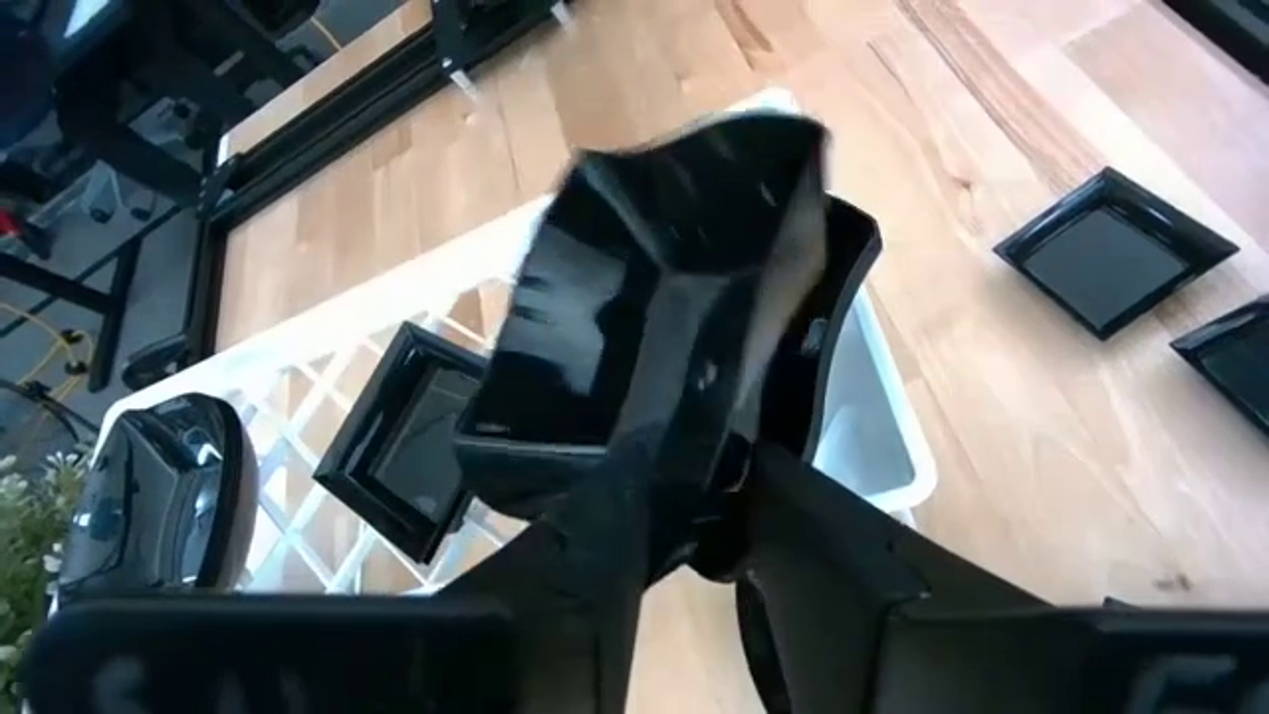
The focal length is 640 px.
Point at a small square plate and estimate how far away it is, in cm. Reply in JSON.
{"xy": [1113, 248], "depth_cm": 28.3}
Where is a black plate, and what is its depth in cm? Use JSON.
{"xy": [389, 465], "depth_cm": 21.7}
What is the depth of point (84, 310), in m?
2.955
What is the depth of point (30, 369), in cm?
294.8
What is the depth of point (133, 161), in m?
2.263
